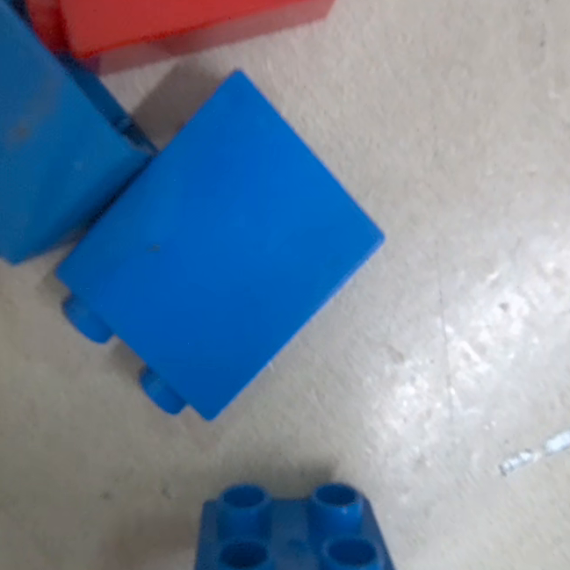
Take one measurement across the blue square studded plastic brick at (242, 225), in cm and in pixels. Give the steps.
Actual span ~ 3.8 cm
Edge pixels: (129, 345), (312, 153)
Span in the image = sqrt((312 - 129)**2 + (345 - 153)**2) = 265 px
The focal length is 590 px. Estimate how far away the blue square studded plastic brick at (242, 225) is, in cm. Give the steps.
Depth = focal length * actual span / span in the image = 590 * 3.8 / 265 = 8.5 cm
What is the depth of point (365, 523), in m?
0.10
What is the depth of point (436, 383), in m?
0.11
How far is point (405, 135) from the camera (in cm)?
10.1
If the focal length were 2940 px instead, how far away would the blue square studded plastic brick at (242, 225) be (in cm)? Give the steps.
Depth = focal length * actual span / span in the image = 2940 * 3.8 / 265 = 42.2 cm
